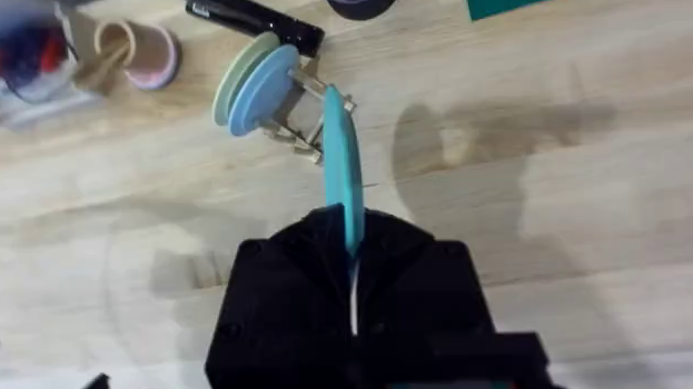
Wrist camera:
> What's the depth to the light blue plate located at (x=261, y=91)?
39.9 centimeters.
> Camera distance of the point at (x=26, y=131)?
59.3 centimeters.
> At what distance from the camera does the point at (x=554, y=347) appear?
43.6 centimeters.
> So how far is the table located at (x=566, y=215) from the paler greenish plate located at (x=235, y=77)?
36.6 centimeters.
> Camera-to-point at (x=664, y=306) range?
41.0 centimeters.
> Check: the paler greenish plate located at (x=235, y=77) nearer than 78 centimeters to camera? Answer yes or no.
Yes.
